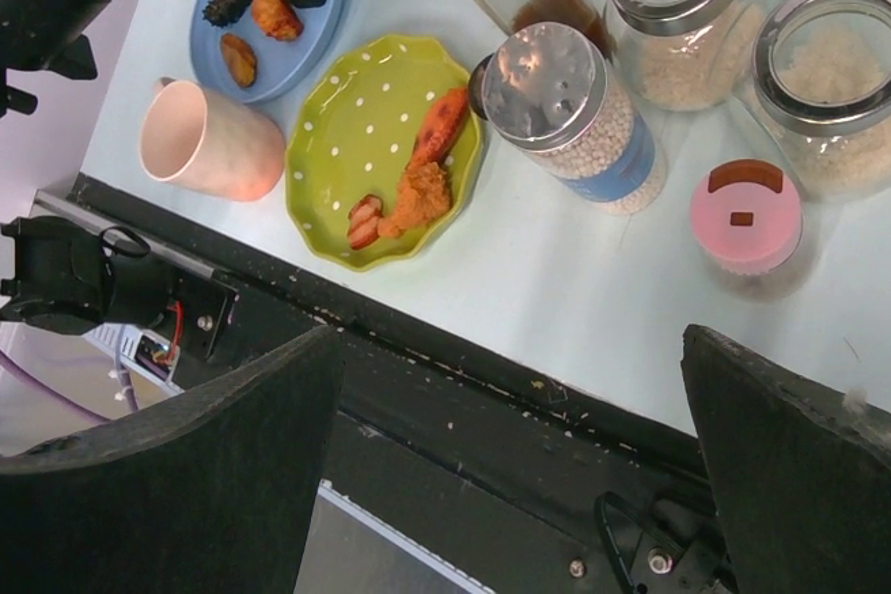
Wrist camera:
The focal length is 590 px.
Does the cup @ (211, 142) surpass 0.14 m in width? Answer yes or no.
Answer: No.
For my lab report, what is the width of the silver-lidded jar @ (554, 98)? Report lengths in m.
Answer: Approx. 0.053 m.
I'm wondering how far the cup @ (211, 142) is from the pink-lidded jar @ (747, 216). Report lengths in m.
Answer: Approx. 0.415 m.
